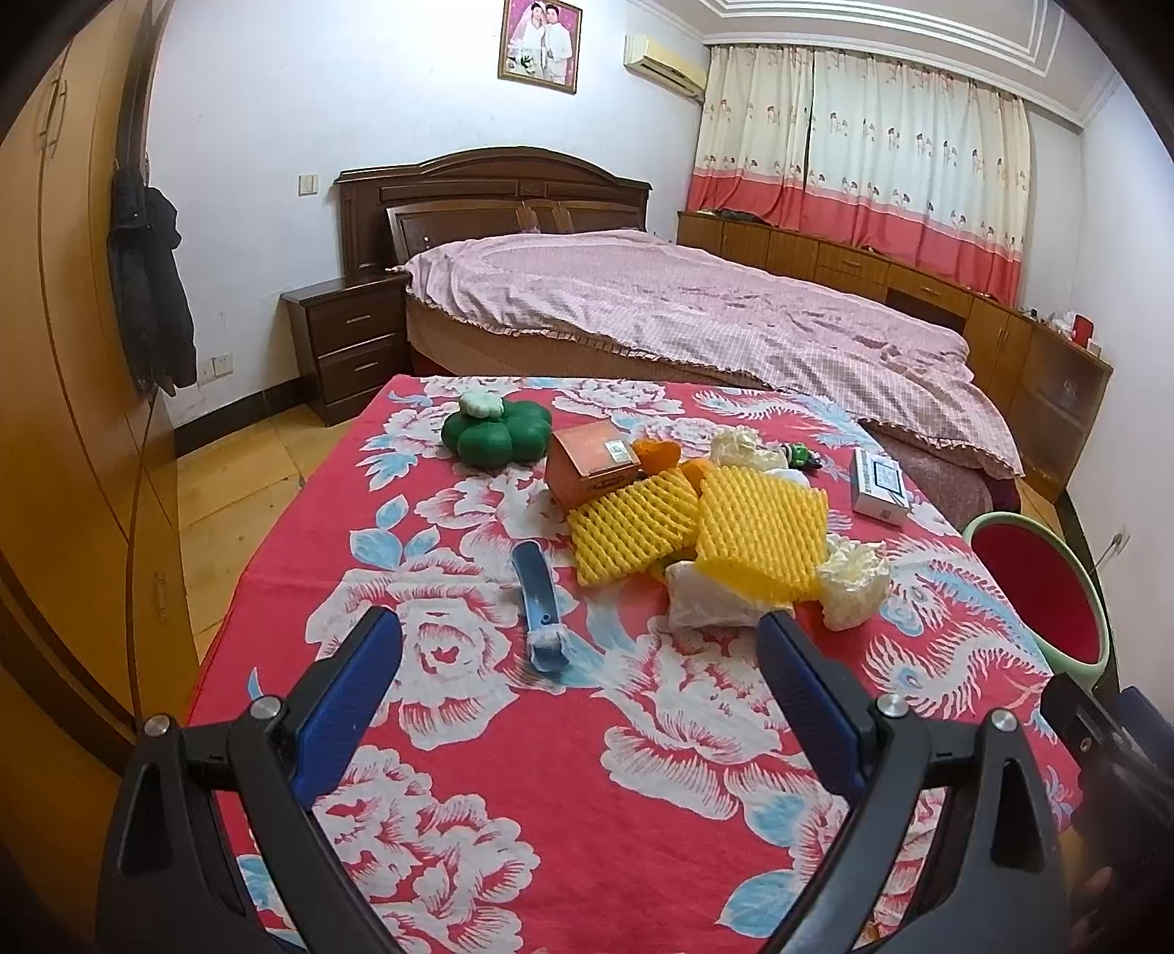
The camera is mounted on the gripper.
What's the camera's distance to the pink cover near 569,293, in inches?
about 46.8 in
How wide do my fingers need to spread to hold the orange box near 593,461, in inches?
about 2.3 in
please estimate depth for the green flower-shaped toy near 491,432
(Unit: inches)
about 13.7 in
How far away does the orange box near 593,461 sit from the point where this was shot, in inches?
about 10.9 in
